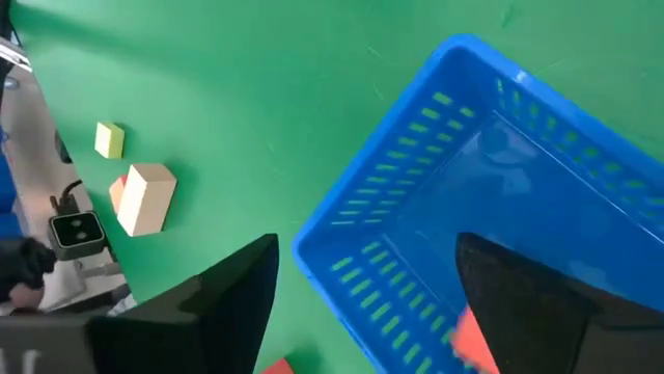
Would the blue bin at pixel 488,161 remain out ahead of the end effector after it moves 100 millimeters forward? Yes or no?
no
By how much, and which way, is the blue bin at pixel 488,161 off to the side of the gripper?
right: 62 millimeters
